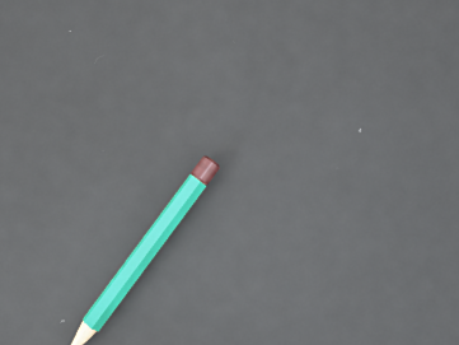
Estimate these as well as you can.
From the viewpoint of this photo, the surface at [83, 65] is 27 cm away.
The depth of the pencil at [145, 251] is 24 cm.
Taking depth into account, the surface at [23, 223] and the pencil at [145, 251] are 7 cm apart.
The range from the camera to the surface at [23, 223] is 26 cm.
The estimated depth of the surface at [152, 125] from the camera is 26 cm.
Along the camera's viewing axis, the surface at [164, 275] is 24 cm out.
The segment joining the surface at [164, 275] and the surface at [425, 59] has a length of 15 cm.
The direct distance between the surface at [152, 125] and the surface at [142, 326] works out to 9 cm.
